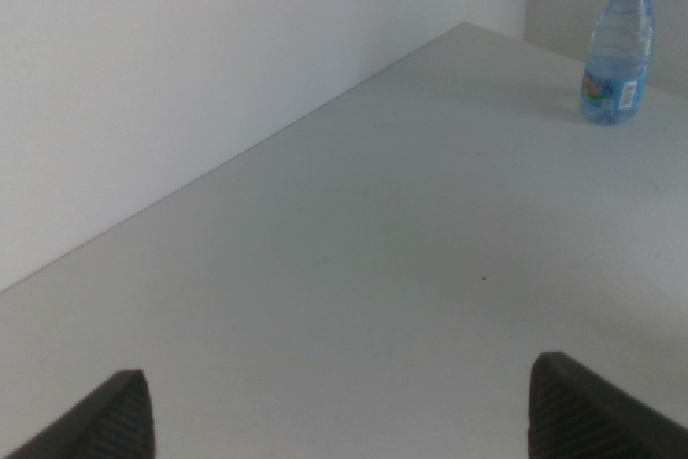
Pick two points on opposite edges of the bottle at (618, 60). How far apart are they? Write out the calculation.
Real span ~ 6.2 cm
Opposite edges: (588, 55), (649, 66)
Span in pixels = sqrt((649 - 588)**2 + (66 - 55)**2) = 62 px
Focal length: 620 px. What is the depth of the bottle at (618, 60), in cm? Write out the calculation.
Depth = focal length * real span / span in pixels = 620 * 6.2 / 62 = 62.0 cm
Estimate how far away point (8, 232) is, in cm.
62.6
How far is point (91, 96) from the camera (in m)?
0.61
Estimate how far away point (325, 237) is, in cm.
64.5
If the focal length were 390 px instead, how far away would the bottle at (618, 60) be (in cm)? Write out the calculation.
Depth = focal length * real span / span in pixels = 390 * 6.2 / 62 = 39.0 cm
